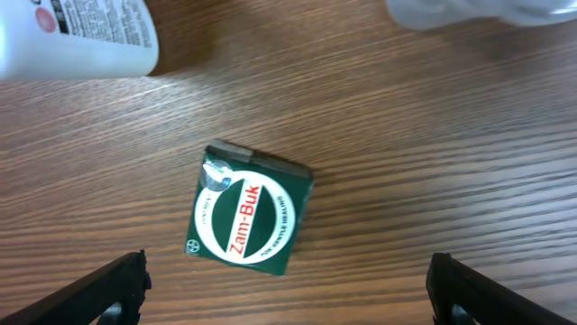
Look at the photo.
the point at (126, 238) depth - 19.5 cm.
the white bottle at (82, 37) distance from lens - 9.9 cm.
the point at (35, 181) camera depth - 18.4 cm.
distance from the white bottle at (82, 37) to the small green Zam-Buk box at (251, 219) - 10.8 cm.
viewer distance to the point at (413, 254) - 19.7 cm.
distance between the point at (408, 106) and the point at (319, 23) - 6.9 cm.
